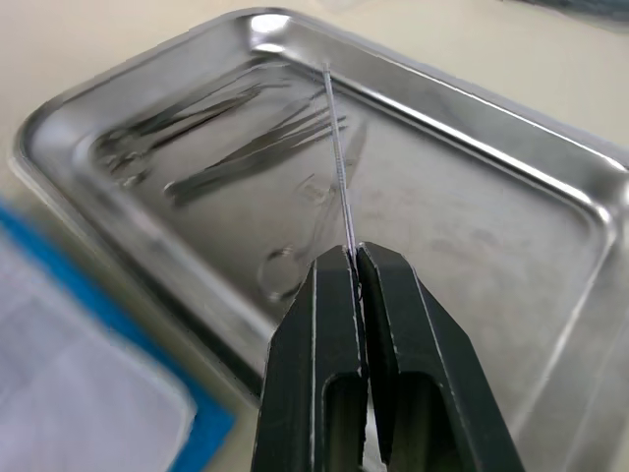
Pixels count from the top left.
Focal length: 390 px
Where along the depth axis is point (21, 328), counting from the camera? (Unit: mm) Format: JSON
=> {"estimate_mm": 159}
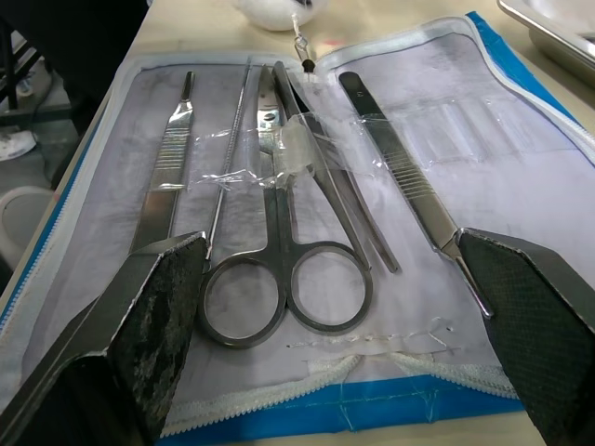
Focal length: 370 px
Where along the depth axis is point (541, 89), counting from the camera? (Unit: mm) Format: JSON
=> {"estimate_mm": 151}
